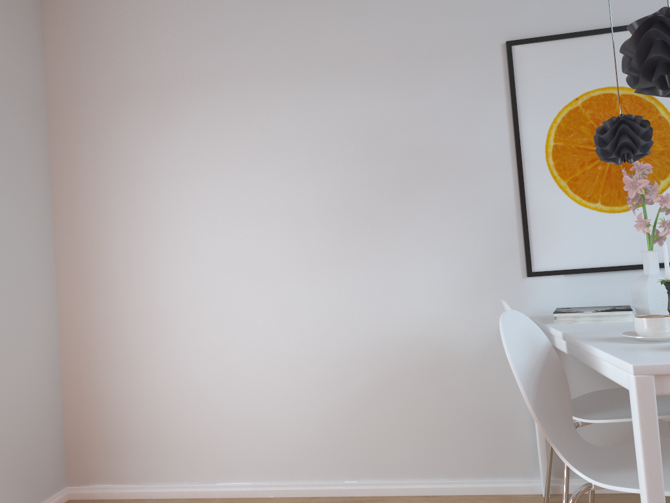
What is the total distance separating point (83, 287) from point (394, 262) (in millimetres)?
1547

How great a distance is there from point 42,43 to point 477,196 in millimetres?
2309

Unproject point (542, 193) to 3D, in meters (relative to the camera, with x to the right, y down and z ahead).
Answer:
(0.99, -0.23, 2.54)

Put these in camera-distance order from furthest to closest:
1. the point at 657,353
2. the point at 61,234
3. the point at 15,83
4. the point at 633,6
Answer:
the point at 61,234 > the point at 15,83 > the point at 633,6 > the point at 657,353

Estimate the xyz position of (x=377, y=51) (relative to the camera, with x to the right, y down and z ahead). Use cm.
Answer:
(28, -90, 269)

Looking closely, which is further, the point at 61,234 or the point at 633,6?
the point at 61,234

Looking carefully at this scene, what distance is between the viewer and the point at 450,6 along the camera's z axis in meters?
2.65

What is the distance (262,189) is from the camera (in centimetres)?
276

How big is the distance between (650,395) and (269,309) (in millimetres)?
1754

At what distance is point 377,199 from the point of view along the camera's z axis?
2670 millimetres

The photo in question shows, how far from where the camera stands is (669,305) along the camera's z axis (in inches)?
76.9

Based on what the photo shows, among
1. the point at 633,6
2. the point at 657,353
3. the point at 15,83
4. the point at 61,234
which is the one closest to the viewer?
the point at 657,353

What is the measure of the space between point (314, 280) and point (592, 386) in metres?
1.29

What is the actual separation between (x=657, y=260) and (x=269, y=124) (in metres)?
1.73

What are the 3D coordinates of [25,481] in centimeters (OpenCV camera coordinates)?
(-130, 105, 259)

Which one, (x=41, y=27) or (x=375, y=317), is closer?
(x=375, y=317)

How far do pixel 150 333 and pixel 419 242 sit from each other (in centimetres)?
137

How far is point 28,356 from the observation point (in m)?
2.67

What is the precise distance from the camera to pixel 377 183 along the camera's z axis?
8.77 feet

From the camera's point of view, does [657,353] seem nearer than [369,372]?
Yes

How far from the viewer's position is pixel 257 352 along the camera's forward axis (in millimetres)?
2742

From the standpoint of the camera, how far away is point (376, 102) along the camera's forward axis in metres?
2.69

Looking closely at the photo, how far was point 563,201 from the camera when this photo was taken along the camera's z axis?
8.30 feet
